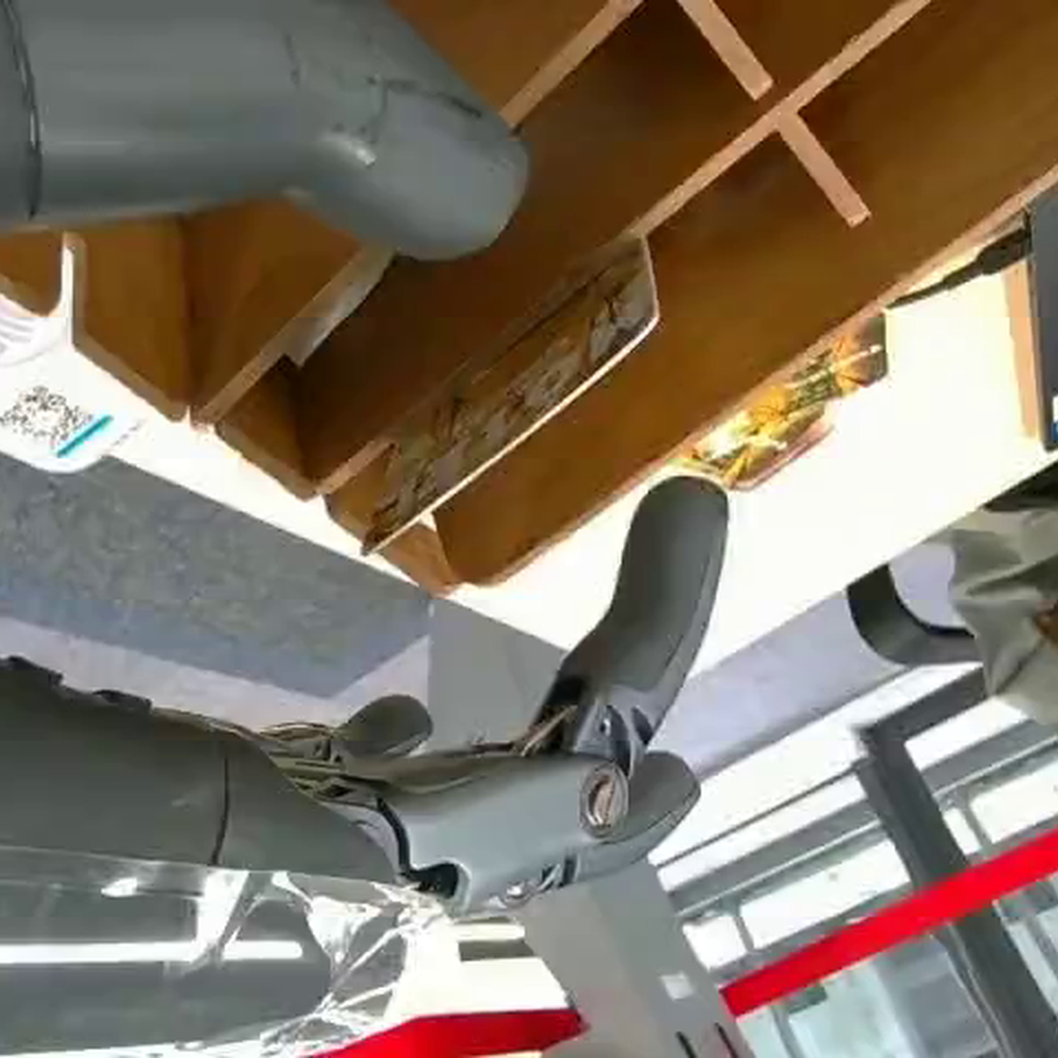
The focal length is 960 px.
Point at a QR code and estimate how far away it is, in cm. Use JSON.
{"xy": [47, 419], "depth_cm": 26.2}
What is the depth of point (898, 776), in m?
3.439
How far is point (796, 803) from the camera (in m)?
3.643
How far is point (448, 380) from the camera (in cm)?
16.5
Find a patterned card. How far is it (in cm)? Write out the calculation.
Location: (501, 402)
Edge pixels: (381, 499), (654, 279)
Span in the image = √((654 − 381)² + (499 − 279)²) = 351 px
Real span ≈ 5.5 cm
Distance = focal length × real span / span in the image = 960 × 5.5 / 351 = 15.0 cm
